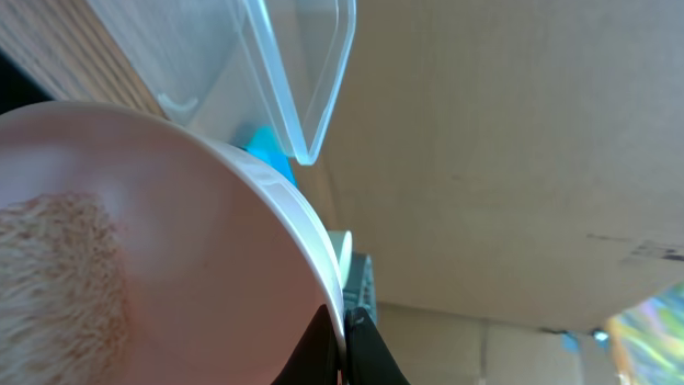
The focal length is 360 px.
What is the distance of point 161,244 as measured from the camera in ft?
0.41

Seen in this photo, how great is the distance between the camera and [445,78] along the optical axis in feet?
1.59

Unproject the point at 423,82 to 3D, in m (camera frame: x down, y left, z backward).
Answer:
(-0.153, -0.114, -0.497)

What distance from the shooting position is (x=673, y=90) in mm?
436

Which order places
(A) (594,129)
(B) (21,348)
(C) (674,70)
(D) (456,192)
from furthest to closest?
(D) (456,192) > (A) (594,129) > (C) (674,70) > (B) (21,348)

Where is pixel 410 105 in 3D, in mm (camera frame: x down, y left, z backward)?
(-130, -103, -536)

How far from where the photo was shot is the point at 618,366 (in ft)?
3.71

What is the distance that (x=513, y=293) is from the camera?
100.7cm

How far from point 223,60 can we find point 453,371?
1203 mm

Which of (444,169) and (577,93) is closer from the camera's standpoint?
(577,93)

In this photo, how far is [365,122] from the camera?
583mm

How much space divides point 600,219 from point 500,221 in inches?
6.84

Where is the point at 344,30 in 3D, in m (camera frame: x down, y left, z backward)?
(-0.143, -0.002, -0.314)

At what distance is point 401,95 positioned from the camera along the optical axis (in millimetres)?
524

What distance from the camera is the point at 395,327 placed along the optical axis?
1253mm

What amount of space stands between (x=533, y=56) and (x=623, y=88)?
12.6 cm

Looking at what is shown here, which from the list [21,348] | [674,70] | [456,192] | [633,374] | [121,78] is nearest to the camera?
[21,348]

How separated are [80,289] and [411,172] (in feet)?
1.95

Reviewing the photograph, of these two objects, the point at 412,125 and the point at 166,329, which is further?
the point at 412,125

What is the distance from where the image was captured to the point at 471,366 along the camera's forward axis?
1161 mm

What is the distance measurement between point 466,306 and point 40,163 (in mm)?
1237

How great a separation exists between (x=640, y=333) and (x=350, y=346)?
156.2 centimetres

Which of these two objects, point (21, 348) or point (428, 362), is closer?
point (21, 348)
